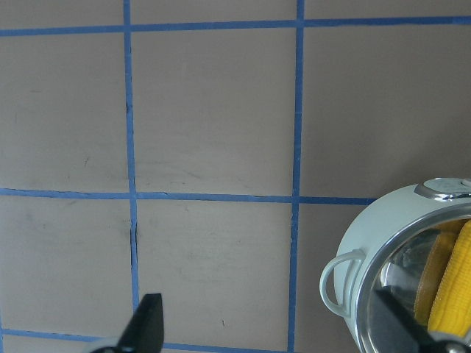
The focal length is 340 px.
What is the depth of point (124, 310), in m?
0.533
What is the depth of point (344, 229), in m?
0.481
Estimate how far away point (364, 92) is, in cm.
45.5
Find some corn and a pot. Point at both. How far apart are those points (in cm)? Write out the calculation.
Corn: pixel (450, 315), depth ≈ 38.9 cm
Pot: pixel (391, 234), depth ≈ 34.9 cm
Difference in the image plane ≈ 13.3 cm
Depth difference = 38.9 - 34.9 = 4.0 cm
Straight-line distance = √(difference in the image plane² + depth difference²) = √(13.3² + 4.0²) = 13.9 cm
